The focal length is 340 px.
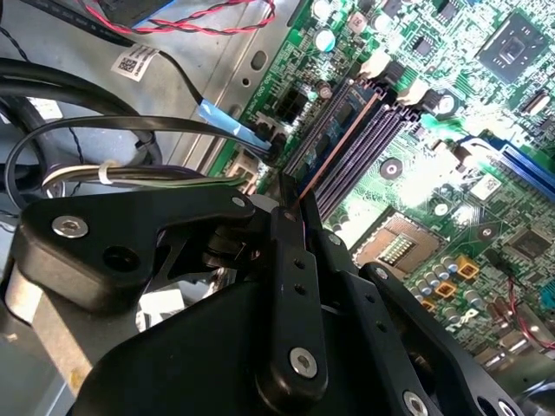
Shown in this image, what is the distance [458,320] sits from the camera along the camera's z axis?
0.227 m

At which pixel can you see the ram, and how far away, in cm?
[338, 148], 16.8 cm

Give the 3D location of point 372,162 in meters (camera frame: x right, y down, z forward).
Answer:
(0.048, -0.023, 0.172)

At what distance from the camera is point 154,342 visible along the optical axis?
2.41 inches

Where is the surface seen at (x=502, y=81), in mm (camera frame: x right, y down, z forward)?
(105, -58, 158)

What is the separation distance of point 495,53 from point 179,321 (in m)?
0.170

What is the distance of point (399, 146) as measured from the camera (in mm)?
173

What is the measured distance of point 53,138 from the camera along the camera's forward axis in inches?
6.32

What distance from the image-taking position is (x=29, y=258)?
65 mm

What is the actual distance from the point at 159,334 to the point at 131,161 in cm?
15.1

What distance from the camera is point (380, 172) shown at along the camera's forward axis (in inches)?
7.10

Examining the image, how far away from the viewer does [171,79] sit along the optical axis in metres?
0.169

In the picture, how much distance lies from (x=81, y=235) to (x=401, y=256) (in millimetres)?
182

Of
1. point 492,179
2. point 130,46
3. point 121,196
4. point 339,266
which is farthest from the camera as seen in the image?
point 492,179

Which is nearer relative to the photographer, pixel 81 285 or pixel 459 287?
pixel 81 285

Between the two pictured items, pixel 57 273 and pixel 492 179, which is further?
pixel 492 179

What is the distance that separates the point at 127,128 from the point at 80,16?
66 mm

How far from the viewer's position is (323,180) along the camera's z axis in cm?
17.6
